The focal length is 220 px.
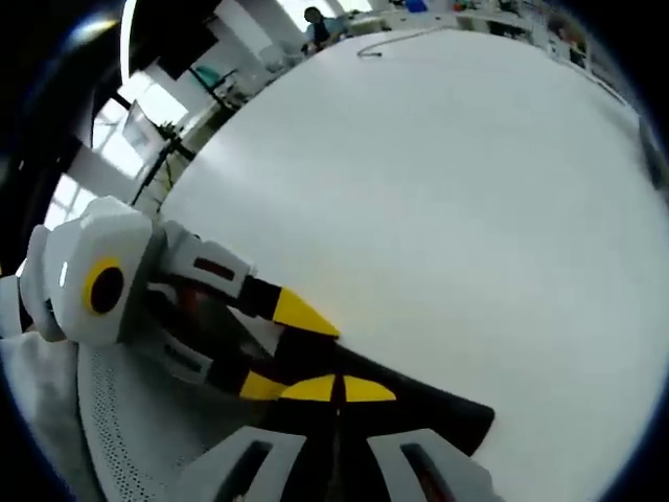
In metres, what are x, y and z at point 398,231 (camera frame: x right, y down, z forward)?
(0.048, -0.029, 0.162)

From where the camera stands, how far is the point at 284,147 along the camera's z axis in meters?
0.295

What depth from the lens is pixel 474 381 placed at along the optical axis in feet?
0.334

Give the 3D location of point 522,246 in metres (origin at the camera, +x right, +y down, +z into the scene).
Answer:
(0.132, -0.017, 0.116)

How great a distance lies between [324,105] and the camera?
31.2 cm

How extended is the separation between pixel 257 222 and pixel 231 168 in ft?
0.661

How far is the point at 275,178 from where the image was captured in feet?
0.877

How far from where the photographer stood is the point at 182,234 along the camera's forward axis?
4.13 inches

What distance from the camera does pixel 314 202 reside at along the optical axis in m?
0.215

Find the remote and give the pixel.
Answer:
[429,410]

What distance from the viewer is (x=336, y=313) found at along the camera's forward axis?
0.526 feet

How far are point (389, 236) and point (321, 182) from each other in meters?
0.107

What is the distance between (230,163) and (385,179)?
1.102ft

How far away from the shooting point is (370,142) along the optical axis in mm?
221

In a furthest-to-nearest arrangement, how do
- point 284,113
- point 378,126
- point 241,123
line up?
point 241,123
point 284,113
point 378,126

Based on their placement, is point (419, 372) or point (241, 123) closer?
point (419, 372)

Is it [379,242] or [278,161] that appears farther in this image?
[278,161]

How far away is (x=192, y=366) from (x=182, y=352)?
0.011 metres

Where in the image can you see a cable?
(391,41)
